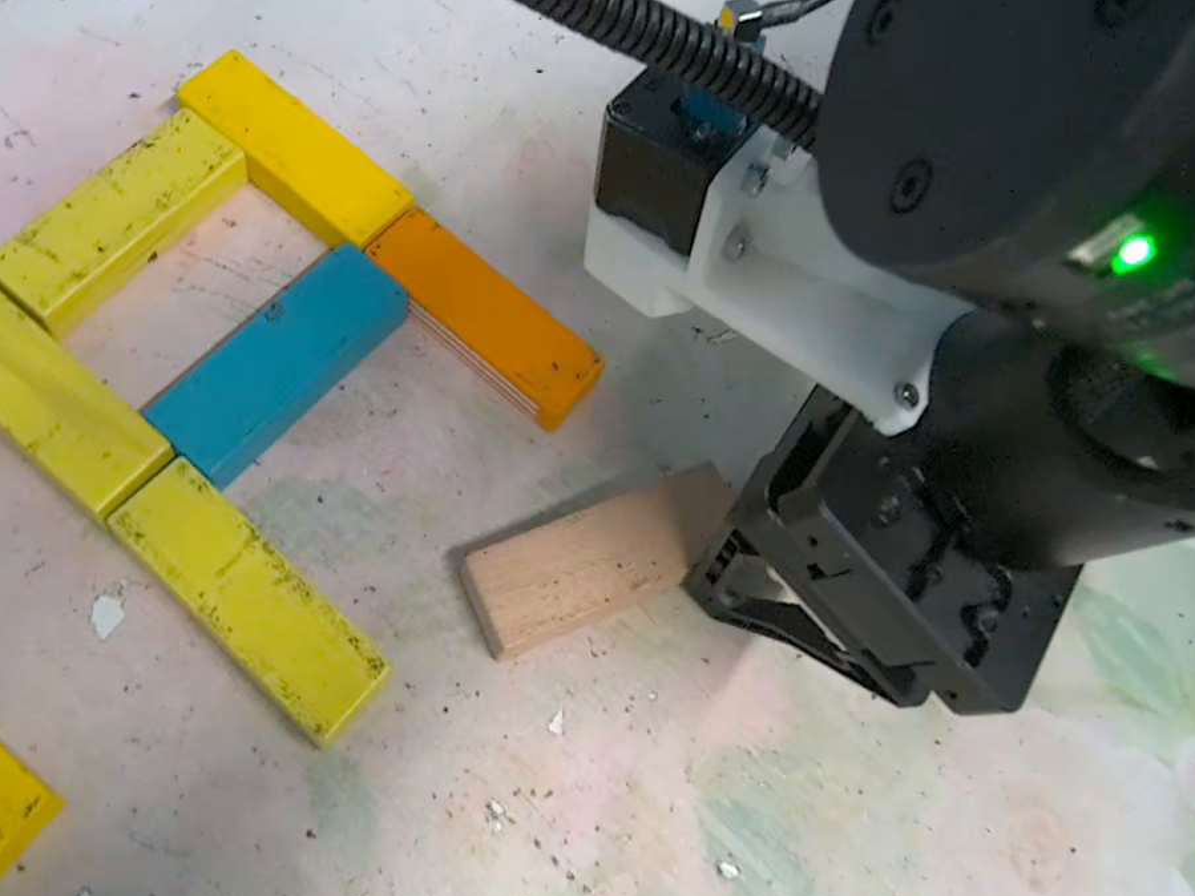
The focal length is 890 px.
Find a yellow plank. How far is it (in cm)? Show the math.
Location: (295, 642)
Opposite edges: (141, 489), (361, 709)
Span in pixels = √((361 − 141)² + (709 − 489)²) = 311 px
Actual span ≈ 8.9 cm
Depth = focal length × actual span / span in pixels = 890 × 8.9 / 311 = 25.5 cm
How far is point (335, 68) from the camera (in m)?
0.354
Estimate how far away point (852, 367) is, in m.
0.188
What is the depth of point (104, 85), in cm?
33.5
